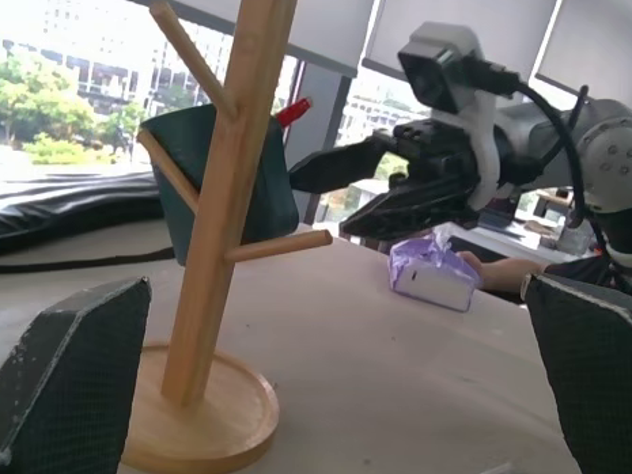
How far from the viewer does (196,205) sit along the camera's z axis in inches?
10.88

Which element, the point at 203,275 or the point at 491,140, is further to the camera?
the point at 491,140

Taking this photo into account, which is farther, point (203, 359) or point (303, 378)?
point (303, 378)

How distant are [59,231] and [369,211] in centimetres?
35.5

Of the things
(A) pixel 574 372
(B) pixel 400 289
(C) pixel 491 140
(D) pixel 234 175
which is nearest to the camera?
(A) pixel 574 372

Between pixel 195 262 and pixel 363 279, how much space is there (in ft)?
1.38

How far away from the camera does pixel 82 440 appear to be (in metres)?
0.07

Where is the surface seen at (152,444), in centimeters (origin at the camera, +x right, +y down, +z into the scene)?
(-8.1, 10.3, 25.7)

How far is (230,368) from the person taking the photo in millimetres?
345

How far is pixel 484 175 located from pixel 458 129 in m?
0.03

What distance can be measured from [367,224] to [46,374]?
292 millimetres

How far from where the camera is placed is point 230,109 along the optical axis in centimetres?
25.3

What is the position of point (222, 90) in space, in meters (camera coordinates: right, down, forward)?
(-0.044, -0.068, 0.252)

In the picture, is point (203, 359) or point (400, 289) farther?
point (400, 289)

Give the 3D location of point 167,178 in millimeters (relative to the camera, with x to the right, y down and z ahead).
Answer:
(-81, -32, 292)

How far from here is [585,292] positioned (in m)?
0.09

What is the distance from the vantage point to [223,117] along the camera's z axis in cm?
25.7

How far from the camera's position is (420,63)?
1.105 feet

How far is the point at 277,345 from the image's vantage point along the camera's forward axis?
16.36 inches

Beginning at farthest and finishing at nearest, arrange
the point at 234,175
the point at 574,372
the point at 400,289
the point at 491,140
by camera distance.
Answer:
1. the point at 400,289
2. the point at 491,140
3. the point at 234,175
4. the point at 574,372

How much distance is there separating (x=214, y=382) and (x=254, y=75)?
0.602 feet

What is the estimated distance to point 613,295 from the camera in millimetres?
87

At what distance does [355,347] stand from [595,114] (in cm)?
25.0
